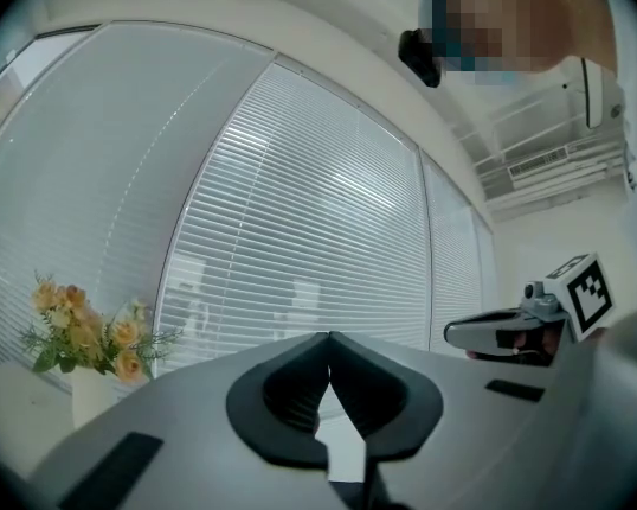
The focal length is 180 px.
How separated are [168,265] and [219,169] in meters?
0.30

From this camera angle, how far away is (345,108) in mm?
787

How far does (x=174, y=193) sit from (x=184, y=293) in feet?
0.85

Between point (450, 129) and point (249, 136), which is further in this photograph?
point (450, 129)

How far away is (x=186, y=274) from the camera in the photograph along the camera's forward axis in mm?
388

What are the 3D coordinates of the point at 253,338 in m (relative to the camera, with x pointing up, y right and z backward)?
(-0.221, -0.173, -0.440)

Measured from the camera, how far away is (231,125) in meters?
0.49

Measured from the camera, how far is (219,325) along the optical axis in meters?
0.41

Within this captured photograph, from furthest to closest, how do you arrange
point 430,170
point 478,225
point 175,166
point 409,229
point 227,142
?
point 478,225 → point 430,170 → point 409,229 → point 227,142 → point 175,166

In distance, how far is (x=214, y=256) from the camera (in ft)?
1.41

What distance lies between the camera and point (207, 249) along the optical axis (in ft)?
1.39

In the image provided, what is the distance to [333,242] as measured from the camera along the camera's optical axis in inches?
24.03

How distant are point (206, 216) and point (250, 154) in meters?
0.24

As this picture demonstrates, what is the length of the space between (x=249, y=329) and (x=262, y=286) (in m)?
0.12

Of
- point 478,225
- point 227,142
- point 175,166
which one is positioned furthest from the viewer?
point 478,225

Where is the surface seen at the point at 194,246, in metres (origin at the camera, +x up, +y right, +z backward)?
(0.022, -0.314, -0.408)

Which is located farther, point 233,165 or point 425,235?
point 425,235

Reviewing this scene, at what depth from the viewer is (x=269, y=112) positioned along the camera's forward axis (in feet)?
1.86

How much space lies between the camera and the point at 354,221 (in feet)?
2.21

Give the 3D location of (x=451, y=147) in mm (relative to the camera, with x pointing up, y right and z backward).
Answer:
(1291, 1573, -1611)

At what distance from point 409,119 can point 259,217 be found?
146.8 cm

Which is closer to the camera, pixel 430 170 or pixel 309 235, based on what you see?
pixel 309 235

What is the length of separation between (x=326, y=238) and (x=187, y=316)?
0.46 metres
